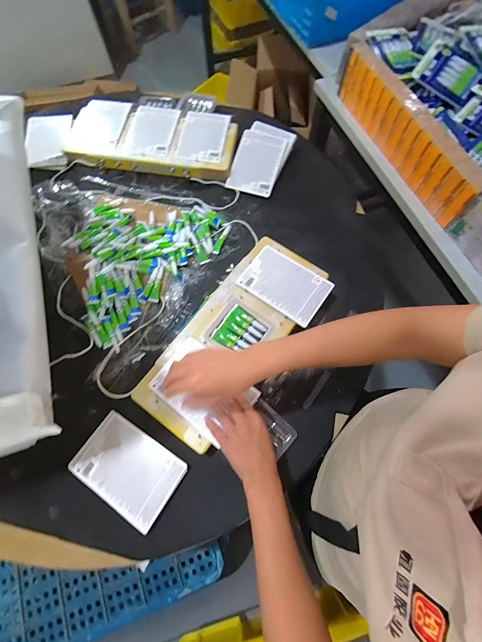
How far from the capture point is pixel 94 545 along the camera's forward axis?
0.466 metres

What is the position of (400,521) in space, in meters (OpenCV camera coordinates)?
(0.135, 0.169, 0.242)

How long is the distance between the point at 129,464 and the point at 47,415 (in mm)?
166

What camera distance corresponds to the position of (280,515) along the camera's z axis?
385 mm

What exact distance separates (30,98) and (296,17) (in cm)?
176.0

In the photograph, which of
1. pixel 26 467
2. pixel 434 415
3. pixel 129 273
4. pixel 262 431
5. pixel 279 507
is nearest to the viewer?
pixel 434 415

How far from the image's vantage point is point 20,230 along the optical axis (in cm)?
49.1

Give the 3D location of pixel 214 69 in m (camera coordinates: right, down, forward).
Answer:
(-0.191, -1.801, 2.052)

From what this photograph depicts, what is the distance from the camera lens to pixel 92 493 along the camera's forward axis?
0.487m

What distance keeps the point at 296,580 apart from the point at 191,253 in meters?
0.580

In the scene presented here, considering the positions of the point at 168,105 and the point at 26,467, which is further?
the point at 168,105

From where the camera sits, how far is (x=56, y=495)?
486mm

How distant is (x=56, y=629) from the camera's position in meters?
0.683

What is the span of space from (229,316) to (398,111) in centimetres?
62.6

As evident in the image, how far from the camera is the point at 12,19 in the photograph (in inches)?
67.22

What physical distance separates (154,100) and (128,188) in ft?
1.059

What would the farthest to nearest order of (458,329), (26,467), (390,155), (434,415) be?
(390,155), (26,467), (458,329), (434,415)

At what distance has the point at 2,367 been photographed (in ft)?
1.308

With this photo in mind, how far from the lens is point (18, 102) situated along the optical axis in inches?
24.28

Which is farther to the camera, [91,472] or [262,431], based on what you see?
[91,472]

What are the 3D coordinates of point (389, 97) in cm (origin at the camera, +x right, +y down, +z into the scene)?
(34.5, -51.8, 66.5)

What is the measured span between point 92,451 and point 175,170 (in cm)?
64.7
